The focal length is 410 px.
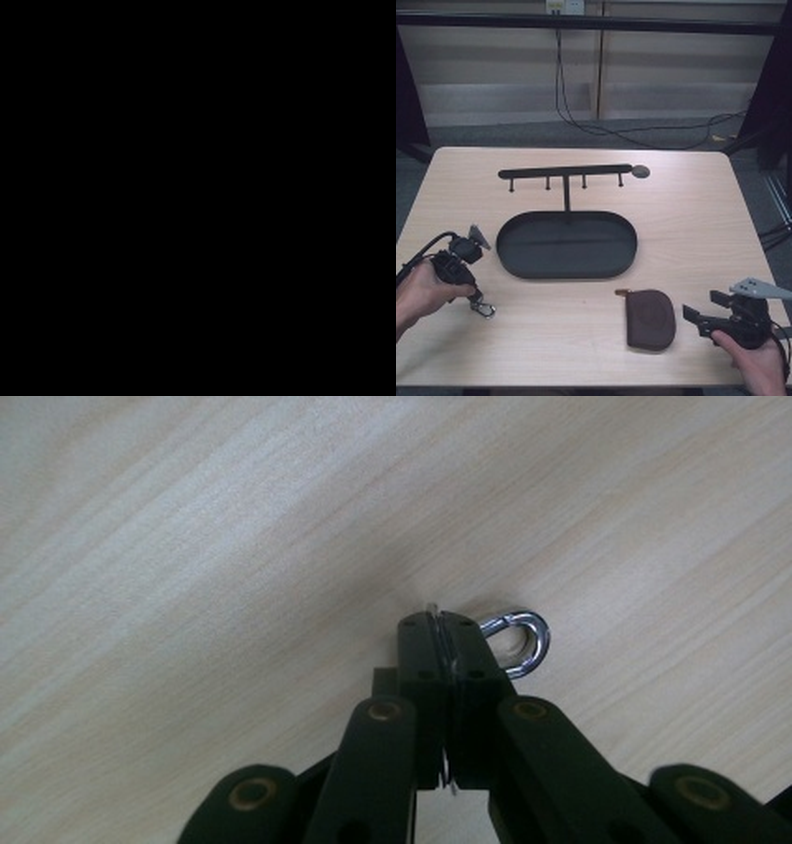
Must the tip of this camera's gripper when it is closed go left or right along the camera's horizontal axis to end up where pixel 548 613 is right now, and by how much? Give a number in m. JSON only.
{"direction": "right", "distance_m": 0.039}

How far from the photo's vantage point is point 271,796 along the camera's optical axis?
0.183ft

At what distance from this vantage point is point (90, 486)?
0.103 meters

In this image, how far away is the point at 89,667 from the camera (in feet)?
0.368

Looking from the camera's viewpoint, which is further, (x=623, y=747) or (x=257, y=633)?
(x=623, y=747)

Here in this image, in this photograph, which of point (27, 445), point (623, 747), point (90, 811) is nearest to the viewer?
point (27, 445)

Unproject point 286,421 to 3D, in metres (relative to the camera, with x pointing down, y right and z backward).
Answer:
(-0.053, -0.029, -0.107)

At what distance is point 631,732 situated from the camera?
0.476ft

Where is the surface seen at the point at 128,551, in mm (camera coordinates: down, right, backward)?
(-18, -72, -107)

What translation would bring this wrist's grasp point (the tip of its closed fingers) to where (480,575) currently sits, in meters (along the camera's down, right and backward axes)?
(-0.021, 0.016, -0.011)

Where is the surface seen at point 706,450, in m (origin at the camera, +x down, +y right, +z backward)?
(-0.054, 0.099, -0.128)

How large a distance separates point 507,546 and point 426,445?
0.038 m

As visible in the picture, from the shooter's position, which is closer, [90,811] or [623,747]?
[90,811]

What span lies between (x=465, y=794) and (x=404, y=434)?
11.7 centimetres

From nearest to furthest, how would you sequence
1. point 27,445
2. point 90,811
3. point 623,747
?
point 27,445, point 90,811, point 623,747

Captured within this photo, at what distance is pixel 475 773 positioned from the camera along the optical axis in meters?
0.082

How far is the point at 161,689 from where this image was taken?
0.116m

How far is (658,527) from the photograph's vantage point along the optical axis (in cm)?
13.1

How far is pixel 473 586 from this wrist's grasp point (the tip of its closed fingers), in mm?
25

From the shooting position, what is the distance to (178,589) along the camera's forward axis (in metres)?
0.111

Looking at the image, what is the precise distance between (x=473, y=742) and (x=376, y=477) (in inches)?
2.97

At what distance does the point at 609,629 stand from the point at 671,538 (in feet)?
0.117

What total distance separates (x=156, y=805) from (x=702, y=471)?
0.202 m

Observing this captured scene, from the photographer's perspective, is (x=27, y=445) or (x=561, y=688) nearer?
(x=27, y=445)

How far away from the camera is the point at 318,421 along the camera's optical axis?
108mm

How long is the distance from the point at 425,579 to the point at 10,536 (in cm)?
10.9

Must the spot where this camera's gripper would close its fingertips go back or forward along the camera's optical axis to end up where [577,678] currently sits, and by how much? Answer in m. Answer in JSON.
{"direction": "forward", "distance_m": 0.024}
